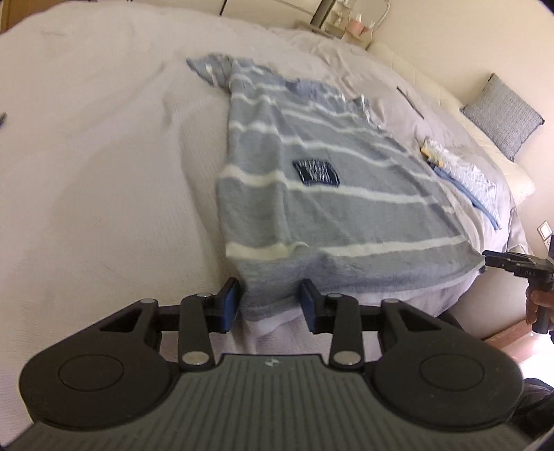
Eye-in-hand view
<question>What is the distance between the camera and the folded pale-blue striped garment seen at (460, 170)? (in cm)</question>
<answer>The depth is 62.2 centimetres.</answer>
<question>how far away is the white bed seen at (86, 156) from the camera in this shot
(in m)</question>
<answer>Its depth is about 0.189 metres.</answer>
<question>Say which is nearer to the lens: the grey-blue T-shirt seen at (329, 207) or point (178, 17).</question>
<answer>Closer: the grey-blue T-shirt seen at (329, 207)</answer>
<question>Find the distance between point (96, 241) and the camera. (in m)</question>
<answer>Roughly 0.149 metres.</answer>
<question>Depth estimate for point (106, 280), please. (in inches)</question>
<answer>Point (106, 280) sits about 5.4 inches away.</answer>
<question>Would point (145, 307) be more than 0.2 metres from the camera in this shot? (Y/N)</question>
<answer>N.</answer>
